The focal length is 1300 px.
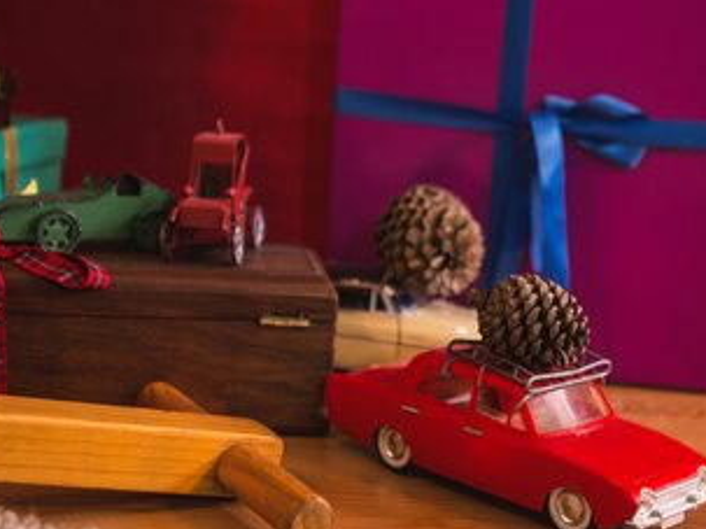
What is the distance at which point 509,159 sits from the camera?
4.06 ft

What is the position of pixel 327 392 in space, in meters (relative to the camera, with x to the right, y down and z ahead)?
(-0.02, 0.10, 1.04)

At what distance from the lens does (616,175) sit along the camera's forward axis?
3.99 ft

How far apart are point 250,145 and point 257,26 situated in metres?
0.13

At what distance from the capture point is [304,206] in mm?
1386

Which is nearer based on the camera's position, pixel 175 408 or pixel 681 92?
pixel 175 408

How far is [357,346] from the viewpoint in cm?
115

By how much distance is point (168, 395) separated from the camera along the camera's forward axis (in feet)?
3.23

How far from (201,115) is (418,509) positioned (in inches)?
23.7

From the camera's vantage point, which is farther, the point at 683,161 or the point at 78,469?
the point at 683,161

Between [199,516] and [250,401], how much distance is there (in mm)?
172

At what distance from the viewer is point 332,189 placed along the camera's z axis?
4.21 feet

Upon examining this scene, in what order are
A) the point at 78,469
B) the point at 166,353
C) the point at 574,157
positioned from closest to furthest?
the point at 78,469 → the point at 166,353 → the point at 574,157

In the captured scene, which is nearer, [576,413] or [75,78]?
[576,413]

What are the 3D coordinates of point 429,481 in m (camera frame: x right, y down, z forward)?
(0.06, 0.16, 0.98)

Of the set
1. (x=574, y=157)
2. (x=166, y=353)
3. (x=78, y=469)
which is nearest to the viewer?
(x=78, y=469)

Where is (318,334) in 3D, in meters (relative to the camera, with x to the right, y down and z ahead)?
(-0.03, 0.06, 1.04)

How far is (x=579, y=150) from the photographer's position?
1.22m

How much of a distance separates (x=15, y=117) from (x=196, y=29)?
8.2 inches

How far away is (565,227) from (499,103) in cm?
13

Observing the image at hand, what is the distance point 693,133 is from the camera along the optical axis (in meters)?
1.19

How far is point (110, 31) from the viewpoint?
1.39 meters

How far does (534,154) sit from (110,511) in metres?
0.53
